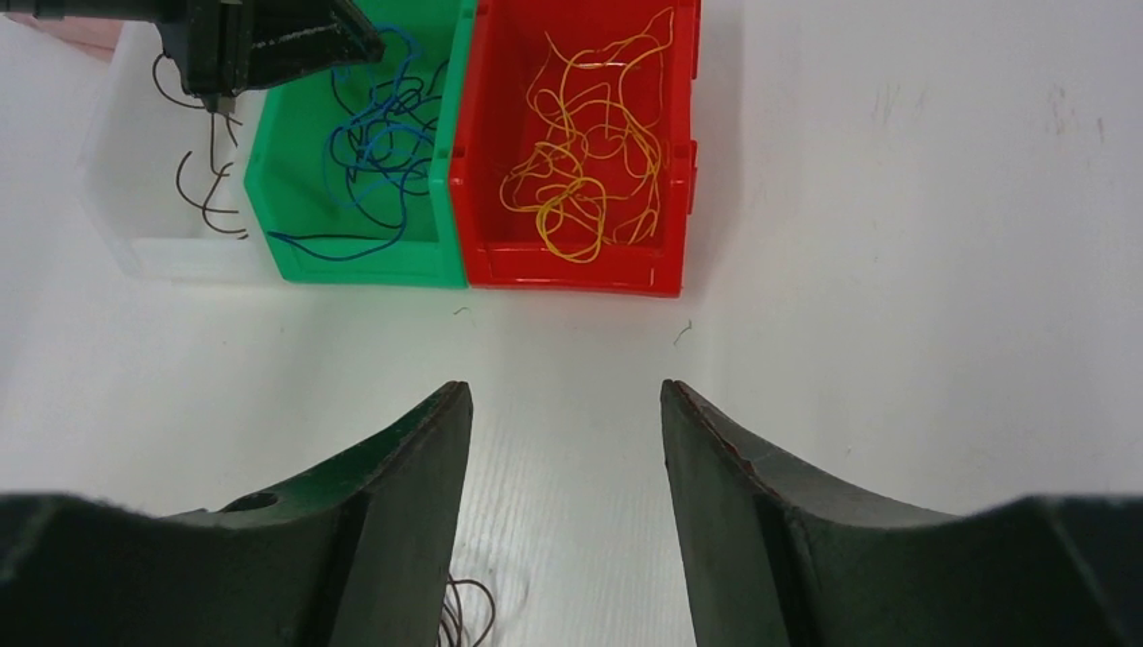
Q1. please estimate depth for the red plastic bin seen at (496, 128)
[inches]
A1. about 13.2 inches

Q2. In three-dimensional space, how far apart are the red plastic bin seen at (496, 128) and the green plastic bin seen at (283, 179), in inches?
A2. about 5.1 inches

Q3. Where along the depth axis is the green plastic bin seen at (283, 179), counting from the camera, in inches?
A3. about 13.3 inches

